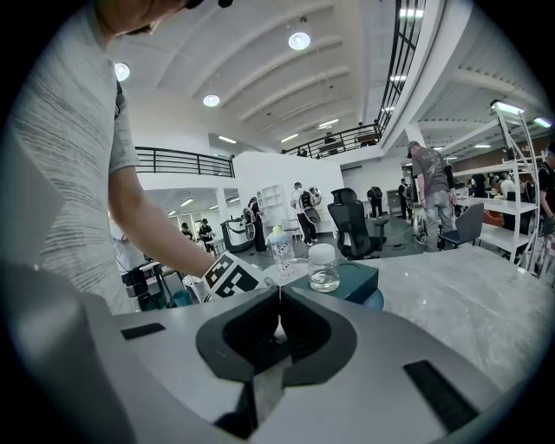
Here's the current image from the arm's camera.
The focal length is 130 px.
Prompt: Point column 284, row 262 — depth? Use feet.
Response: Somewhere near 1.9 feet.

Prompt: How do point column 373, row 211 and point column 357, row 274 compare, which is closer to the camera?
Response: It's point column 357, row 274.

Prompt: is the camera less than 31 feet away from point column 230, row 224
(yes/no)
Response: yes

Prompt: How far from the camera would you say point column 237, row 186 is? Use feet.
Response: Its depth is about 17.1 feet.

